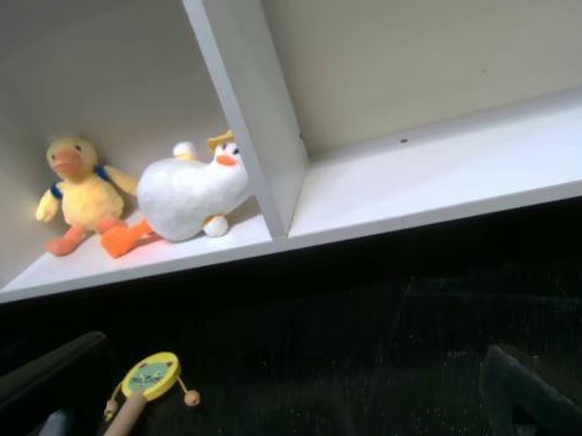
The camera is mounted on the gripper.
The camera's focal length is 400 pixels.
> how much to move the arm left or right and up or down so it lines up with the rattle at (149,378)
In millimetres, please. Answer in JSON. Positive means right and up.
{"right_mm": -131, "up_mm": -200}
> Give me the depth of the duck at (80,193). In millimetres, please. Answer in JSON.
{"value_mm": 444}
> Checking alignment with the duck at (80,193): does the arm go left or right? Answer in JSON.
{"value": "left"}
> How far forward is the rattle at (149,378), measured from the fingertips along where the gripper points? In millimetres, please. Answer in JSON.
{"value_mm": 154}
